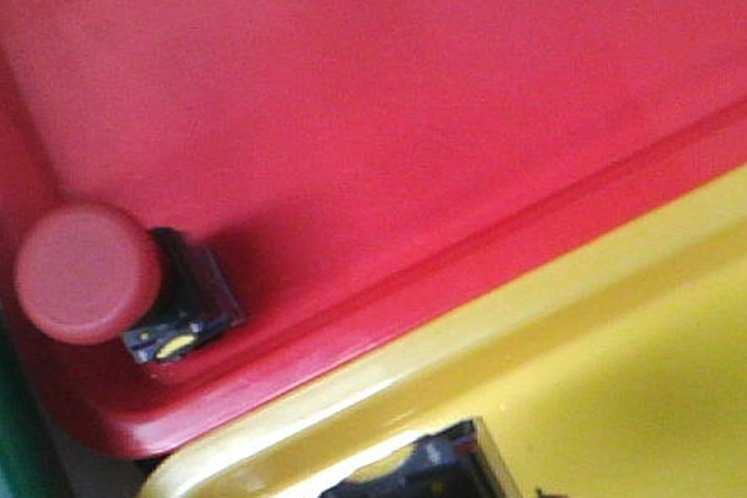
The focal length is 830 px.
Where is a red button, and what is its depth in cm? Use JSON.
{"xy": [87, 273], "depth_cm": 21.1}
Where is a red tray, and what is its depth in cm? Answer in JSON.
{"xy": [388, 131], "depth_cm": 27.9}
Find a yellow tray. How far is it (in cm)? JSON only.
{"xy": [722, 375], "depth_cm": 25.7}
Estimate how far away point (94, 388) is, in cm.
25.6
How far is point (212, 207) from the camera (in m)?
0.284
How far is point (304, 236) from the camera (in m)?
0.278
